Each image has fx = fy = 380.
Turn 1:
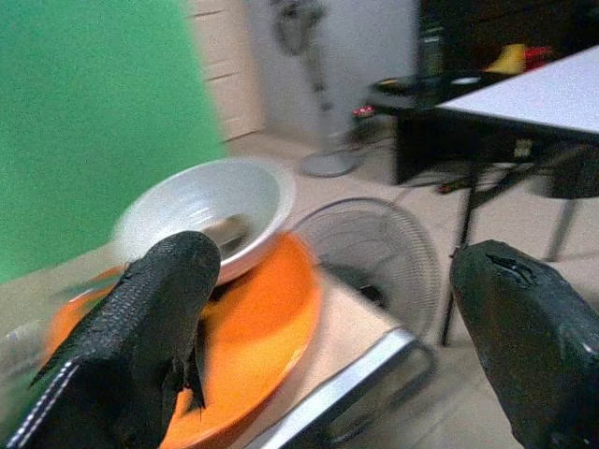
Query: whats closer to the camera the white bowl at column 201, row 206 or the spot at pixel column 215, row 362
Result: the spot at pixel column 215, row 362
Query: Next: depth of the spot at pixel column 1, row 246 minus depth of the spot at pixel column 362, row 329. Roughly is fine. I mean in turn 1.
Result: about 4 inches
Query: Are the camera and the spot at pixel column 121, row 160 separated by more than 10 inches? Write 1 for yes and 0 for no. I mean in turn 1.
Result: 1
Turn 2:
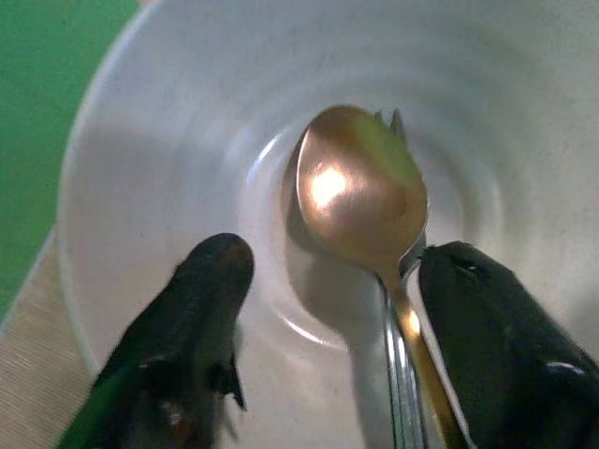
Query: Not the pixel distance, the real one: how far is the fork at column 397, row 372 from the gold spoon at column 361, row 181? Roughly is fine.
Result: about 2 inches
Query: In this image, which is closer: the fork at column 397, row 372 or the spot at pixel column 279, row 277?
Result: the fork at column 397, row 372
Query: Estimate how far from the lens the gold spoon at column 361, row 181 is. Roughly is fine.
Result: about 5 inches
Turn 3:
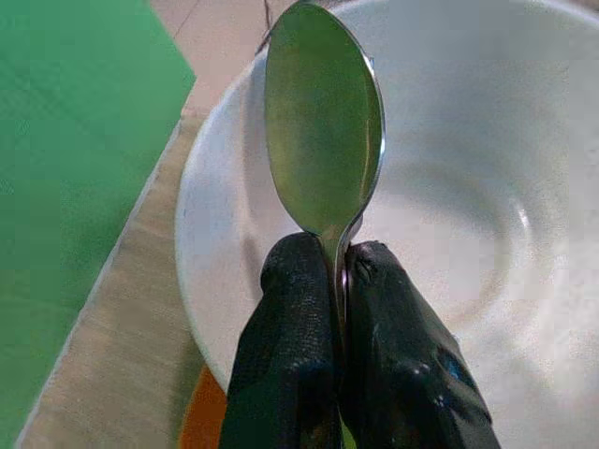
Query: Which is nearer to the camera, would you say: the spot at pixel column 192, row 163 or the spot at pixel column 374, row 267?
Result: the spot at pixel column 374, row 267
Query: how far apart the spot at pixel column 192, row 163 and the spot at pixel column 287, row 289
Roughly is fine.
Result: about 4 inches
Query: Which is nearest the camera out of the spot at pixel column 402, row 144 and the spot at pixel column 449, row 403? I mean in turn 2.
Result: the spot at pixel column 449, row 403
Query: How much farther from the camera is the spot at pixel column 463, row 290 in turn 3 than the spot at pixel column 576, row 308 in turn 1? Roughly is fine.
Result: 4 inches
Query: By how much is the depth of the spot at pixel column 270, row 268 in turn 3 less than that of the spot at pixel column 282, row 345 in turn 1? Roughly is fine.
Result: 8 inches
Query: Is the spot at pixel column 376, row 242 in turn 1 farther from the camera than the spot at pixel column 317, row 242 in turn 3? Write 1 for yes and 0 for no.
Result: 1
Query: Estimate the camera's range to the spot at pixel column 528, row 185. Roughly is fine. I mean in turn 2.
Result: about 5 inches
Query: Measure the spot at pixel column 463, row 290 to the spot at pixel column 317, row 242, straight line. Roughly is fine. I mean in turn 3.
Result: about 4 inches
